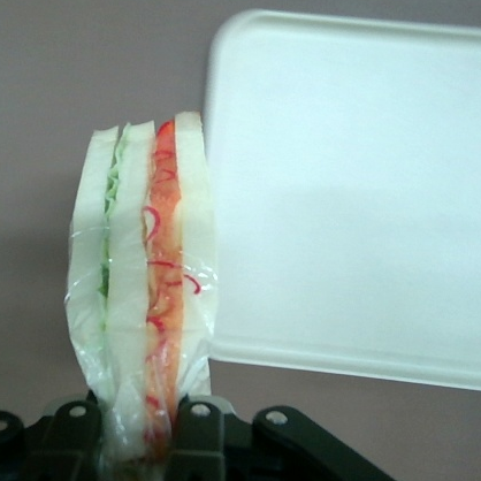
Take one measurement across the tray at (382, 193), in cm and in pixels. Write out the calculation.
Real span: about 27.2 cm
Edge pixels: (373, 21), (373, 378)
Span in pixels = 378 - 21 = 357 px
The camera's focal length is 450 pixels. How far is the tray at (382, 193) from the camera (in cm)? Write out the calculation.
Distance from the camera = focal length * real span / span in pixels = 450 * 27.2 / 357 = 34.3 cm
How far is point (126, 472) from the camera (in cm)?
11.6
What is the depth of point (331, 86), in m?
0.326
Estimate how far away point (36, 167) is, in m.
0.352
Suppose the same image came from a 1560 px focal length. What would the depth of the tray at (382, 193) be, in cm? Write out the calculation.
Distance from the camera = focal length * real span / span in pixels = 1560 * 27.2 / 357 = 118.9 cm
